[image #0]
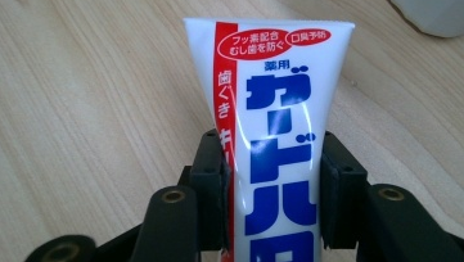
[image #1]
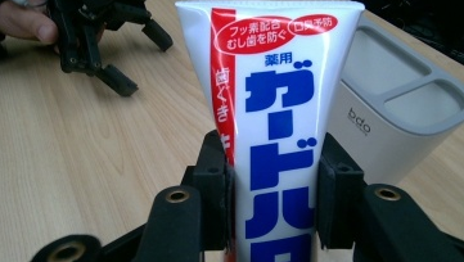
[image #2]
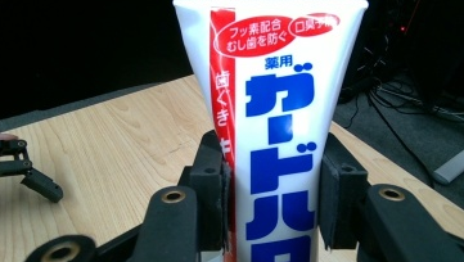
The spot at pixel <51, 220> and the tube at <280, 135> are 12 inches apart.
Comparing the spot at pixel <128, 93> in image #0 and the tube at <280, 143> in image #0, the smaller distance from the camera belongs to the tube at <280, 143> in image #0.
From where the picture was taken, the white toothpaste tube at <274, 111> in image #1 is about 3 inches away.
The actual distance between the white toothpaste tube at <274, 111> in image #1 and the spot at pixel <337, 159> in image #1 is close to 1 inch.
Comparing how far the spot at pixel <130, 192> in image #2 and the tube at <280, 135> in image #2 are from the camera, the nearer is the tube at <280, 135> in image #2.
